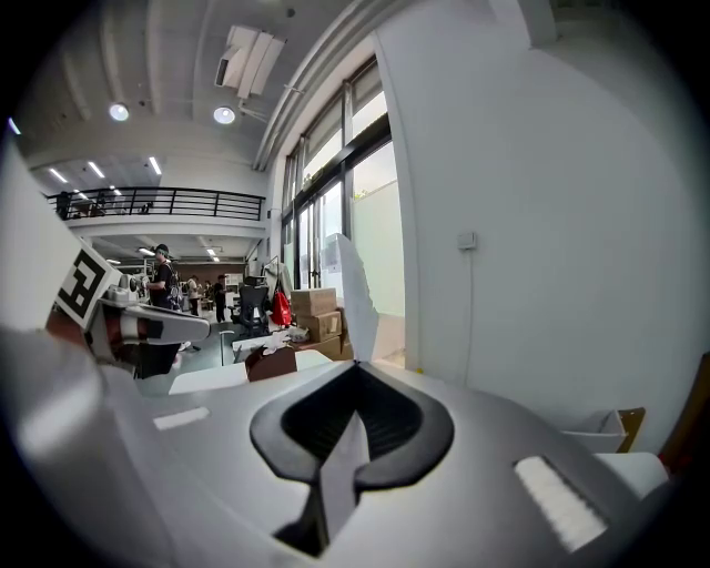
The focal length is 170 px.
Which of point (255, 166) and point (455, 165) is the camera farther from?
point (255, 166)
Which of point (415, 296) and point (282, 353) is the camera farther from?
point (415, 296)
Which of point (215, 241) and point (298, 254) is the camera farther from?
point (215, 241)
